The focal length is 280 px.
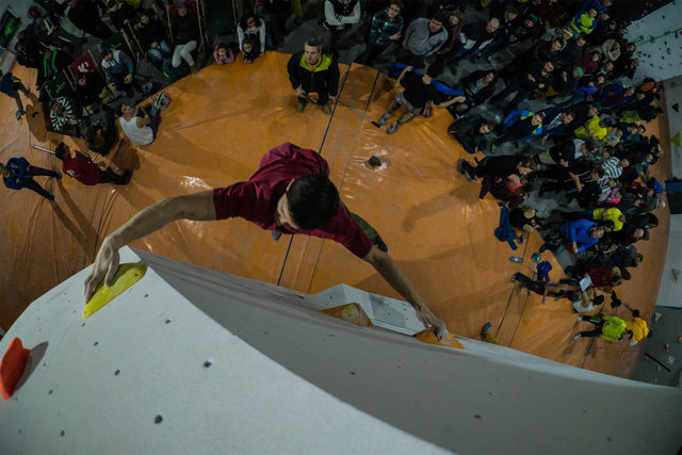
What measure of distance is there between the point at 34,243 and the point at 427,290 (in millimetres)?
6190

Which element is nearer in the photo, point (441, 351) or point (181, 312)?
point (181, 312)

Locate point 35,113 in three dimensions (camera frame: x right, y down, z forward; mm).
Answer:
(-5331, -1991, 4957)

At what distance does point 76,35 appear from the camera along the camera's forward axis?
5.62 meters

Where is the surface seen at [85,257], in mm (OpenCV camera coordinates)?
(-3887, 454, 4324)

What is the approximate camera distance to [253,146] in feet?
14.8

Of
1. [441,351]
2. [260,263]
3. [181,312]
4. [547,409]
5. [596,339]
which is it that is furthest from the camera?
[596,339]

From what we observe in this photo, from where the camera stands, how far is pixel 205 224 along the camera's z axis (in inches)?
170

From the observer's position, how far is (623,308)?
5410mm

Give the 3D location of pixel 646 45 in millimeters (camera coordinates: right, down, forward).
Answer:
(6889, -4112, 6406)

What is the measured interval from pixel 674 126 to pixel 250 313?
388 inches

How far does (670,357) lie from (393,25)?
814cm

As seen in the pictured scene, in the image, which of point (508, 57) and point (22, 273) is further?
point (508, 57)

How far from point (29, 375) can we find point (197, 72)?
516 centimetres

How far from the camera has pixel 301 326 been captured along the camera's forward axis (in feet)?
3.87

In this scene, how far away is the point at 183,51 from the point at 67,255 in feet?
12.2

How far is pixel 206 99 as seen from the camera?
4793 mm

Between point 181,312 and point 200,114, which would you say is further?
point 200,114

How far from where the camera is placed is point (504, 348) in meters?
2.52

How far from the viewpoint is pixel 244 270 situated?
4.24 m

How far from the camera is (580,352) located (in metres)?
5.07

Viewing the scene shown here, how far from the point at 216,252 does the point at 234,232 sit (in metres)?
0.39

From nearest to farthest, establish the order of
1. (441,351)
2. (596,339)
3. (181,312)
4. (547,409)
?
(547,409) < (181,312) < (441,351) < (596,339)
